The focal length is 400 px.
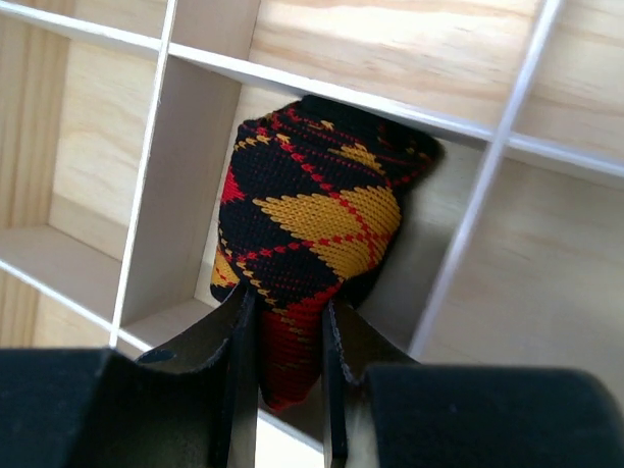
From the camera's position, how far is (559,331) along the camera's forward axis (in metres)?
0.138

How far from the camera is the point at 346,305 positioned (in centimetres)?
11.0

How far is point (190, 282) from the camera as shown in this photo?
191mm

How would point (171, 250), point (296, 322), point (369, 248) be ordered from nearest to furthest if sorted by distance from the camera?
point (296, 322)
point (369, 248)
point (171, 250)

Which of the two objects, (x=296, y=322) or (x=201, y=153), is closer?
(x=296, y=322)

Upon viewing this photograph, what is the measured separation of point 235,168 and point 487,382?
0.333 ft

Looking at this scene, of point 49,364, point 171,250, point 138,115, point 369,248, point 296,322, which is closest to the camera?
point 49,364

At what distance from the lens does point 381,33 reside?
14.8 cm

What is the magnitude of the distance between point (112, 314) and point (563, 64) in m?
0.192

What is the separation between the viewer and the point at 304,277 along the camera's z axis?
11.4 centimetres

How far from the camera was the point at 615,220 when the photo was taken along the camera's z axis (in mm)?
128

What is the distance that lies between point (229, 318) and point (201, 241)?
0.098m

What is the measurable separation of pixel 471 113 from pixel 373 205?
5.6cm

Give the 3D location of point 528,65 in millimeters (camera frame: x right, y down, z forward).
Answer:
(52, -41, 95)

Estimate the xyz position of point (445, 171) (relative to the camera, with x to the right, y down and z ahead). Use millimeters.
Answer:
(49, -23, 146)

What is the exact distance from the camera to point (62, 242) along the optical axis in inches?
8.57

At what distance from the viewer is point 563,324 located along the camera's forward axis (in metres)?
0.137

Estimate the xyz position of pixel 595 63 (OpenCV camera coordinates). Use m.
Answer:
(0.089, -0.053, 0.124)

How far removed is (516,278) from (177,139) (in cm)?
13.4

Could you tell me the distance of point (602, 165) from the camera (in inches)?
3.61

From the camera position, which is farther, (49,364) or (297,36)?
(297,36)

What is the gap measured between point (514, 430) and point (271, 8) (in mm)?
174

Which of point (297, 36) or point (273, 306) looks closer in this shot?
point (273, 306)
